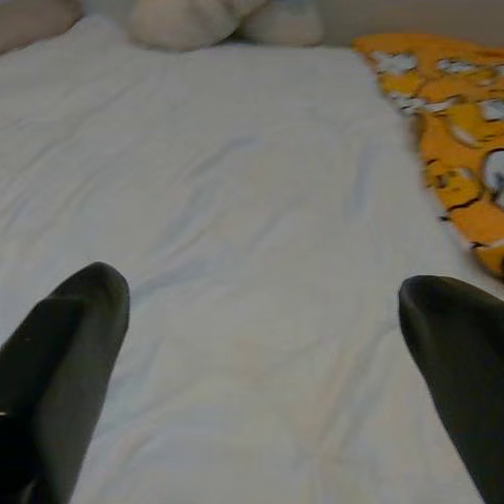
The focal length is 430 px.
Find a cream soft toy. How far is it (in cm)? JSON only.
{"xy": [175, 25], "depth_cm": 89.6}
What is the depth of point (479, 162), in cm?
50.2
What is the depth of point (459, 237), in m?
0.399
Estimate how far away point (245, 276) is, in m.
0.342
